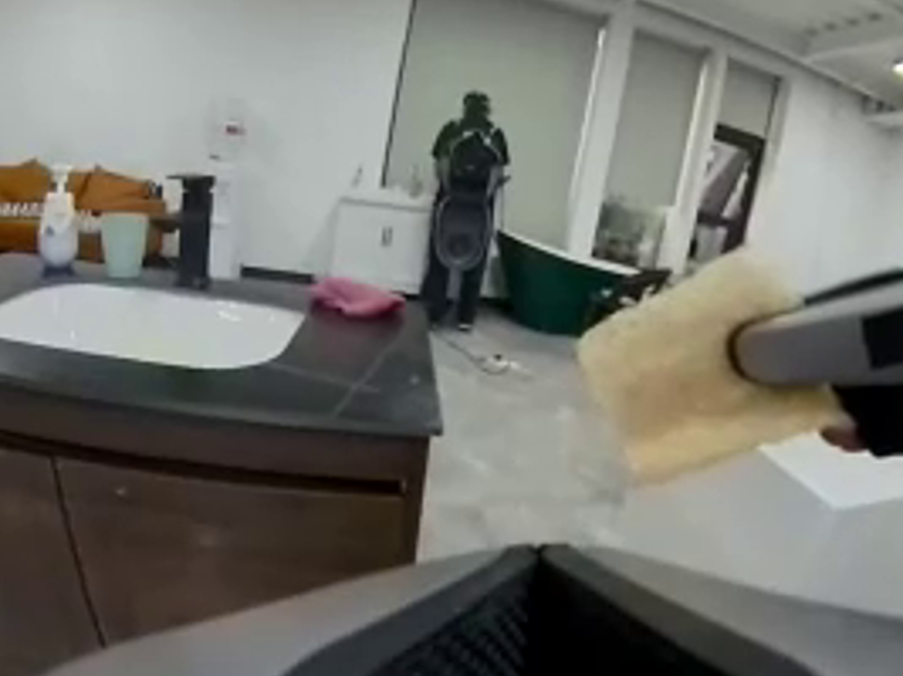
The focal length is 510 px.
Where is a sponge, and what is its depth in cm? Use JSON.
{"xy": [667, 387], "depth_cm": 19.6}
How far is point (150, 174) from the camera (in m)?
3.317
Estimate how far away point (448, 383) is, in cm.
248.1
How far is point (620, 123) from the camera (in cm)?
427.6
